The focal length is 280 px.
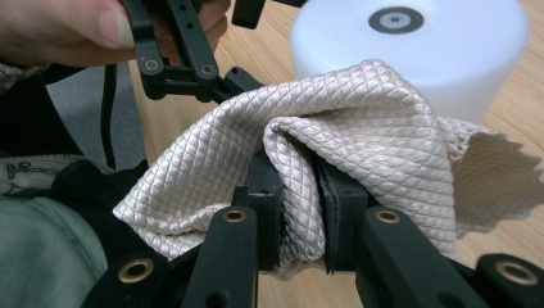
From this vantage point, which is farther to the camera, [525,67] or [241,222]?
[525,67]

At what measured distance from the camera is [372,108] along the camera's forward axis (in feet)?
0.254

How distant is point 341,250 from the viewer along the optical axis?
78 mm

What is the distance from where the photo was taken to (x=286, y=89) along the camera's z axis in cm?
8.1

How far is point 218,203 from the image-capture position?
0.097 metres

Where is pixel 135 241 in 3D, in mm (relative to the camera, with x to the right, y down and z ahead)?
(-134, 86, 274)

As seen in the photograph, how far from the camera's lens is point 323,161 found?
89 millimetres

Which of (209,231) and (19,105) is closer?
(209,231)

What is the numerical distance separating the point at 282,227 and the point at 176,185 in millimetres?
36

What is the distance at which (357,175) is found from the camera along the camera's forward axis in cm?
7.8

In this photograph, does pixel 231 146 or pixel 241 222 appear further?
pixel 231 146

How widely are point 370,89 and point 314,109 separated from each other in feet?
0.054

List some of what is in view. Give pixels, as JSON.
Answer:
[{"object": "quilted cloth", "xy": [308, 148]}]

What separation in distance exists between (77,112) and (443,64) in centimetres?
172.4

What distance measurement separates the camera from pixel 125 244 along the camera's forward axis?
0.885 ft

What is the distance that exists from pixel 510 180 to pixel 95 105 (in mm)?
1693

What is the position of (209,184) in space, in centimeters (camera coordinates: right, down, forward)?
(-2.0, 1.0, 9.2)

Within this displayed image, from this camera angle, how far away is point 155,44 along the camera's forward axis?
11.5 centimetres
